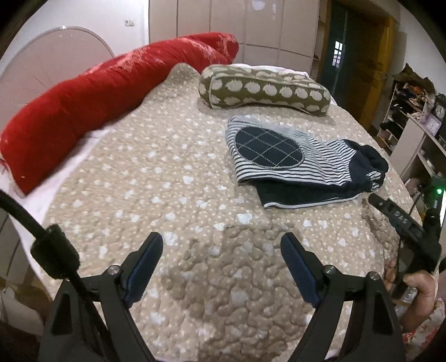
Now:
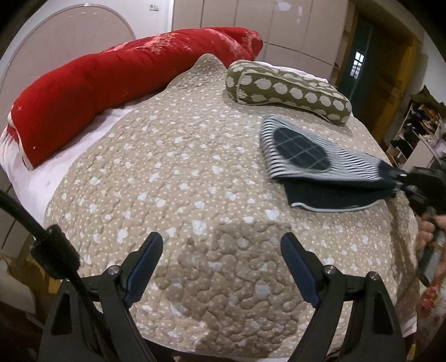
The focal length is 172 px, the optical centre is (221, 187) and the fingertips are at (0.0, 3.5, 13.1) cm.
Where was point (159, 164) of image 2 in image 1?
[133, 181]
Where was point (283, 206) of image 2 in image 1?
[257, 208]
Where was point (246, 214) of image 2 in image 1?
[217, 221]
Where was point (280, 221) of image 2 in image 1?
[254, 224]
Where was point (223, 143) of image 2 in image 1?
[195, 151]
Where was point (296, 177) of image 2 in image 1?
[261, 178]
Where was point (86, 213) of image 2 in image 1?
[72, 234]
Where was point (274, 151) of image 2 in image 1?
[238, 153]
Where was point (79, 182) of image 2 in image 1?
[64, 206]
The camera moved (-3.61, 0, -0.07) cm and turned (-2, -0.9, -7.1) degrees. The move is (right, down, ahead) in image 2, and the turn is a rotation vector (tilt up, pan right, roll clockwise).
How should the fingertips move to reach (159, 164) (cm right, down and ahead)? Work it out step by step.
Match in image 1: (133, 181)
Lens distortion: too large to triangulate
Estimated depth ≈ 24.7 cm
Right of the camera ≈ -9.5 cm
Down from the camera ≈ -3.5 cm
Offset = (right, down, depth) - fingertips = (-9.5, -3.5, 24.7) - (0.0, 3.5, 13.1) = (-9.5, -7.0, 11.6) cm
If I closed now, would that point be between the fingertips? no
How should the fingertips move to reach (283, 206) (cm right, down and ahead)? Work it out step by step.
Match in image 1: (257, 208)
Lens distortion: too large to triangulate
Estimated depth ≈ 21.6 cm
Right of the camera ≈ 8.3 cm
Down from the camera ≈ 2.6 cm
Offset = (right, down, depth) - fingertips = (8.3, 2.6, 21.6) - (0.0, 3.5, 13.1) = (8.3, -0.9, 8.5) cm
If I closed now, would that point be between the fingertips? no
